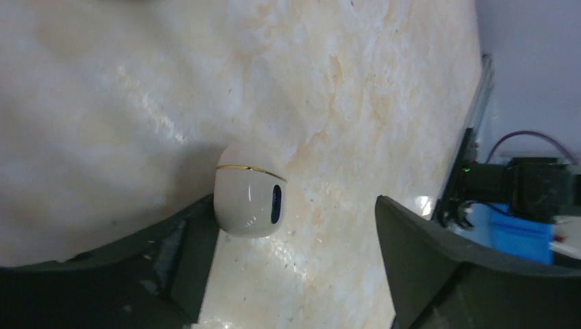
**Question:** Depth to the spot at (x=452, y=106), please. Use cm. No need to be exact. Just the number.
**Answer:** 44

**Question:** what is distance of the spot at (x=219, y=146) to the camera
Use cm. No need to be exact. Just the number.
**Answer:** 16

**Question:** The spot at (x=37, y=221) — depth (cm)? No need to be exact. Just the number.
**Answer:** 10

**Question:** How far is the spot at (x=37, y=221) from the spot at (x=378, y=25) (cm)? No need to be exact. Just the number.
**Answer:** 27

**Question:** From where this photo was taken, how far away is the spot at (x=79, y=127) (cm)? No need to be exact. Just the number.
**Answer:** 11

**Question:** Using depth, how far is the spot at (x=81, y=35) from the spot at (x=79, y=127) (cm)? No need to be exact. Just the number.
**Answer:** 3

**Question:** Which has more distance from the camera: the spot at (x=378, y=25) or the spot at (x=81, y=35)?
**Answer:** spot at (x=378, y=25)

